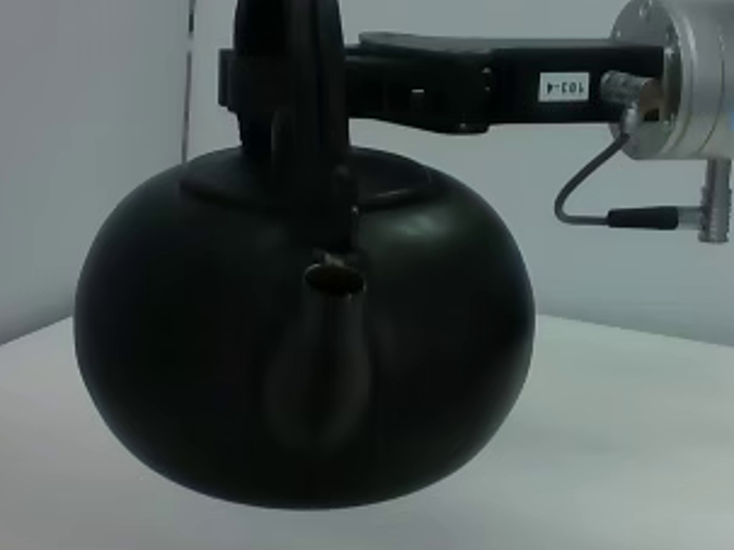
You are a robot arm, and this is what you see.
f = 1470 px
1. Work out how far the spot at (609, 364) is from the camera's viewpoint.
801 mm.
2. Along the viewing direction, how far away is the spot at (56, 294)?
819 mm.
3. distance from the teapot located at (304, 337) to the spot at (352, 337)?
12 mm.
